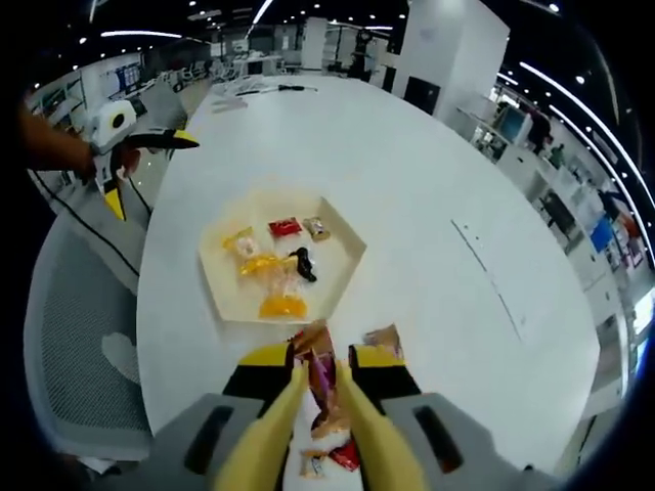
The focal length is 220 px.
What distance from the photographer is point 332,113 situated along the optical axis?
2.189ft

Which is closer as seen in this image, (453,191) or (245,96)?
(453,191)

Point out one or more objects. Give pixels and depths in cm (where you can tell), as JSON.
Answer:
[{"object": "reddish snack packet", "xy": [321, 376]}, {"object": "pale hexagonal tray", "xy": [221, 278], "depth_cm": 25.0}, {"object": "grey mesh chair", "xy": [87, 338]}]

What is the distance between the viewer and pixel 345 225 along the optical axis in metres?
0.296

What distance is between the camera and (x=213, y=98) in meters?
0.775

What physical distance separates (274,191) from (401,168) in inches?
12.79

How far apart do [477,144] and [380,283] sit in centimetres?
363.8

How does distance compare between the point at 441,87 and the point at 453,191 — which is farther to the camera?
the point at 441,87

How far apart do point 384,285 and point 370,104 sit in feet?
3.027

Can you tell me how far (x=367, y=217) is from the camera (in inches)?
13.99

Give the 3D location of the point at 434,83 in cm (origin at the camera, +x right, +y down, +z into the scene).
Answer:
(138.9, -209.6, 180.9)

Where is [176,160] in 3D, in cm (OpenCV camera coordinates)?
(-37.7, -23.2, 42.2)

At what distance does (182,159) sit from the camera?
42.4cm

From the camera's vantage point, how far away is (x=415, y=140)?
2.001 ft

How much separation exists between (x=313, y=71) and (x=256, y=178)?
6.002 m

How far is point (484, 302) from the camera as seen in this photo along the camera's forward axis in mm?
279

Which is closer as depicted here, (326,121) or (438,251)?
(438,251)

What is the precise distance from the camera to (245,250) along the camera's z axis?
0.835 ft
